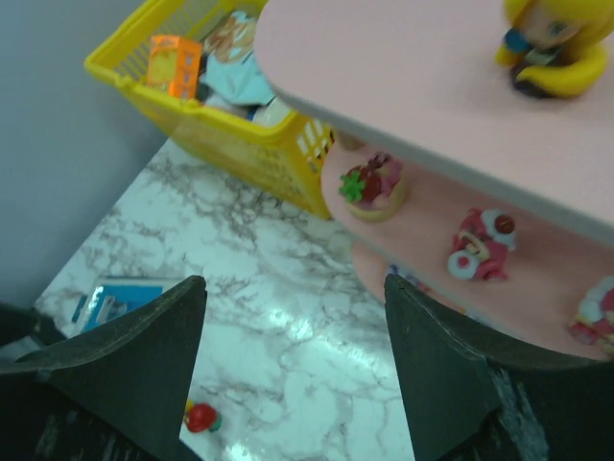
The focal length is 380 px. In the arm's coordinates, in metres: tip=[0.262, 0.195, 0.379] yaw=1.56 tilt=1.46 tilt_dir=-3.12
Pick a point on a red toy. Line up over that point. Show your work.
Red toy: at (484, 239)
Where the gripper would land: (394, 413)
Error right in the image: about 0.098 m
Error up in the image: about 0.071 m
Image right, in the arm's axes = (cos(yaw), sin(yaw)) = (cos(1.56), sin(1.56)) = (0.011, 1.000)
Image up, in the arm's axes = (-sin(yaw), cos(yaw)) = (-1.000, 0.011)
Move = error right * image right + error up * image up = 0.098 * (0.011, 1.000) + 0.071 * (-1.000, 0.011) = (-0.070, 0.099) m
New position = tip + move = (0.262, 0.195) + (-0.070, 0.099) = (0.192, 0.294) m
Distance to move = sqrt((-0.070)^2 + 0.099^2) = 0.121 m
Lined up before the move (within 0.02 m)? 0.121 >= 0.02, so no
